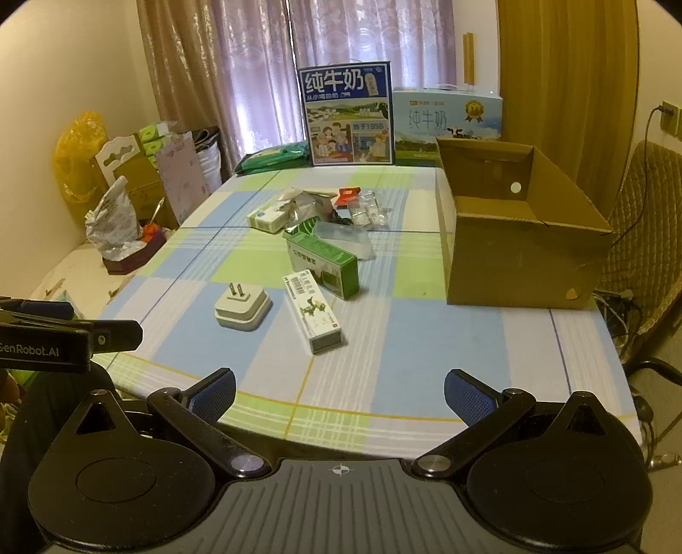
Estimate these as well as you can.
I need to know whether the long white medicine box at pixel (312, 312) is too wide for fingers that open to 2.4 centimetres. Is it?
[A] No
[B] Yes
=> B
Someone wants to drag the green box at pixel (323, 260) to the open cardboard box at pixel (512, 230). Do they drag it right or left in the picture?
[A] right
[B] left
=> A
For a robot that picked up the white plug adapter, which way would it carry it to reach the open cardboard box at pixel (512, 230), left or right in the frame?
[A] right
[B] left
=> A
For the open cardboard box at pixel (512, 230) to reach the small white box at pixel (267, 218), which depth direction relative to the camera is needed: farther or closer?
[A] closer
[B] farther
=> B
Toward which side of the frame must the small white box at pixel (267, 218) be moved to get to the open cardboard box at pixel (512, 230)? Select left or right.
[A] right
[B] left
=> A
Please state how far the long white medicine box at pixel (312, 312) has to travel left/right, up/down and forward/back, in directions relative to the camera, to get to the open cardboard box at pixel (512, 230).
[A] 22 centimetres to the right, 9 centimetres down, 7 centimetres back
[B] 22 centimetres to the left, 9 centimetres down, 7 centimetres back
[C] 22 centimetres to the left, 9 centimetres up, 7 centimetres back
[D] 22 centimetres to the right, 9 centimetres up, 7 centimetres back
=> D
